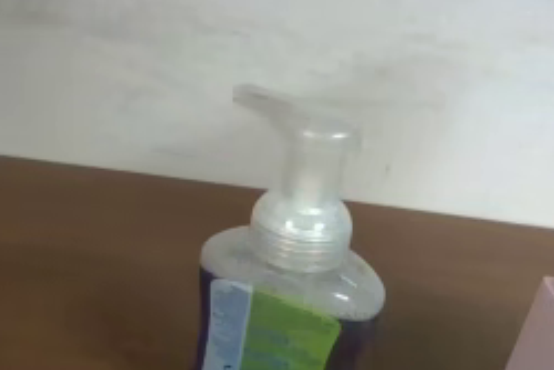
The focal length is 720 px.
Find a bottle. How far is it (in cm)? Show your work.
Pixel: (293, 293)
Edges: (199, 263), (381, 302)
Apparent size = sqrt((381 - 199)**2 + (302 - 263)**2) = 186 px
True size ~ 7.7 cm
Depth = focal length * true size / apparent size = 720 * 7.7 / 186 = 29.8 cm
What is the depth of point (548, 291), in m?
0.335
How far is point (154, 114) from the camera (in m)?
0.603
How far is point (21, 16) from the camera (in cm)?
56.4
